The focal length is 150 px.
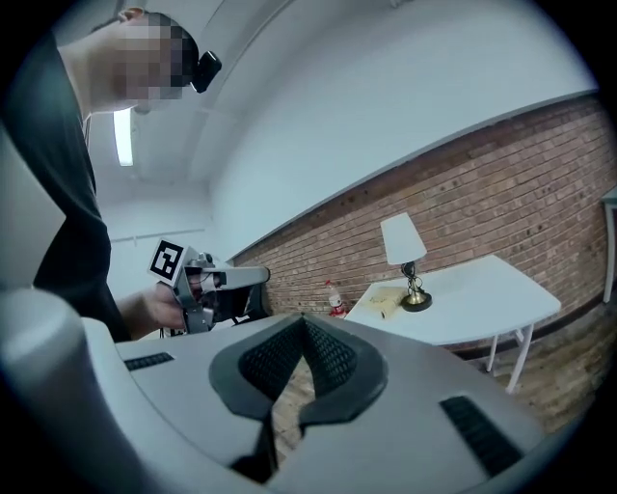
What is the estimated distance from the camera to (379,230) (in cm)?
91.9

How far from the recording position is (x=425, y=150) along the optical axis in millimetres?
595

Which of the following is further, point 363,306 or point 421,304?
point 363,306

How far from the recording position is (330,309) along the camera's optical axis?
1279 millimetres

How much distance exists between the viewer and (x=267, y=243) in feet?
5.65

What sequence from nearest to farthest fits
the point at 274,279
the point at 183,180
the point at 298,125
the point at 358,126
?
the point at 358,126, the point at 298,125, the point at 274,279, the point at 183,180

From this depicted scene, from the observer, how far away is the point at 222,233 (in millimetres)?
2311

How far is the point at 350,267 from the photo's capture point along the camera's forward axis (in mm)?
1095

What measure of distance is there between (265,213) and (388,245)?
121.4 centimetres

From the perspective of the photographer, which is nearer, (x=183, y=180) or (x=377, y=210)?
(x=377, y=210)

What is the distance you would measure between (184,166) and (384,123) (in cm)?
298.8

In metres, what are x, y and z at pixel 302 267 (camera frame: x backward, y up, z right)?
(-1.420, -0.217, -0.063)

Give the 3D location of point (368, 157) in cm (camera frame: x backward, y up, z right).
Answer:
(-74.8, 52.0, 35.6)

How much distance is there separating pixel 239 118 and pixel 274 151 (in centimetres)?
109.1

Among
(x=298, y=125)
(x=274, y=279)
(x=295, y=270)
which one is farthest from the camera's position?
(x=274, y=279)

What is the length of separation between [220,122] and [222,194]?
1.10 meters

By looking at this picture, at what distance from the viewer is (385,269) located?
928 mm

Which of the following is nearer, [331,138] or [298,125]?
[331,138]

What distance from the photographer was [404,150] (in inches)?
24.27

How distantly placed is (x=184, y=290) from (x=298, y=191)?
3.567ft

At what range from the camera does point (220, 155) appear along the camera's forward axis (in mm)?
2029

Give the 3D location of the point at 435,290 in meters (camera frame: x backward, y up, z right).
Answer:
(-0.529, -0.208, 0.583)

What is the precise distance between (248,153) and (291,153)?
76.6 cm
